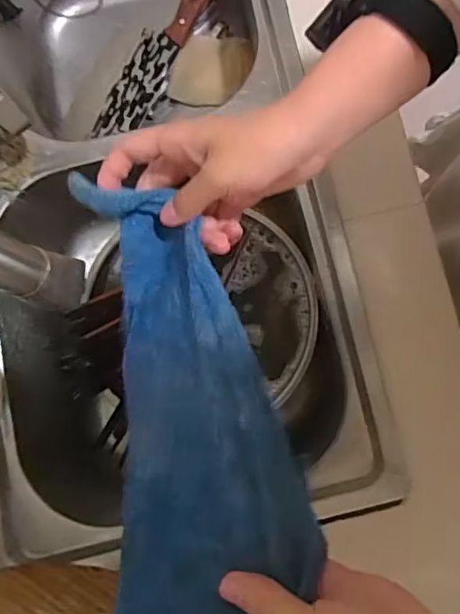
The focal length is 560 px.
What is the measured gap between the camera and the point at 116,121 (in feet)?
2.322

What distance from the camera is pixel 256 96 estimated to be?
578mm

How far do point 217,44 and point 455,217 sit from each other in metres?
0.379

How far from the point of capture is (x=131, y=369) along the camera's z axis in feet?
1.354

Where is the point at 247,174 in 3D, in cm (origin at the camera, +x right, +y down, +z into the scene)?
(1.2, -8.0, 32.1)

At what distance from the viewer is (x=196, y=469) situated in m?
0.347

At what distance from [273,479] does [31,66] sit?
603 millimetres

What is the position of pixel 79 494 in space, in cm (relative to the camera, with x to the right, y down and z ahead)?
(-14.5, 18.0, 60.3)

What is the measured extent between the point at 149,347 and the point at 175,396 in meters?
0.044

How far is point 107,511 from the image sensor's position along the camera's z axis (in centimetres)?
60.6

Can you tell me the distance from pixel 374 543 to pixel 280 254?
343 millimetres

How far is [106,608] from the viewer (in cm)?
48.6

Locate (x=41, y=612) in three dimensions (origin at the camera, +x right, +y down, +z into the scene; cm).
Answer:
(-13.1, 21.5, 44.8)

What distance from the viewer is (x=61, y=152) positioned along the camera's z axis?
0.593 m

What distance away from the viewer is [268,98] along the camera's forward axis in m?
0.580

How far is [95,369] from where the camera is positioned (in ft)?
2.131
